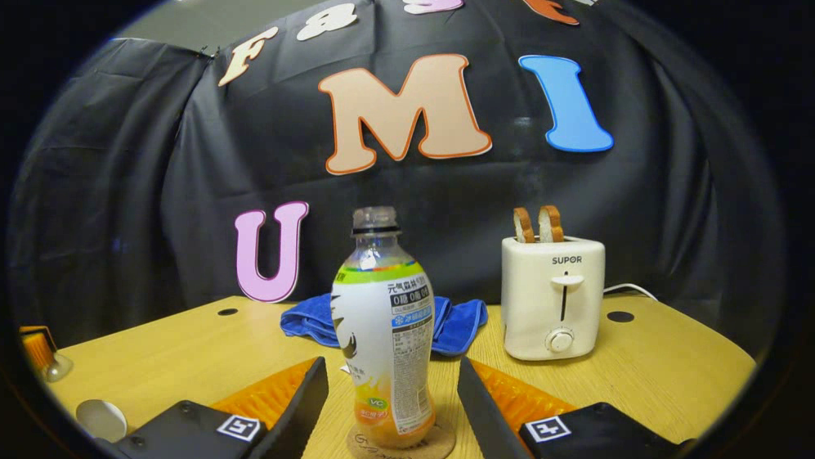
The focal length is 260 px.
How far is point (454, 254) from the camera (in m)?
0.52
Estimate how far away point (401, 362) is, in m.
0.13
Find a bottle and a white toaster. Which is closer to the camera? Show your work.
Bottle: at (383, 309), depth ≈ 12.0 cm
White toaster: at (550, 270), depth ≈ 23.7 cm
Depths: 12.0 < 23.7
Closer to the camera: bottle
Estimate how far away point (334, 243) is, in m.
0.61
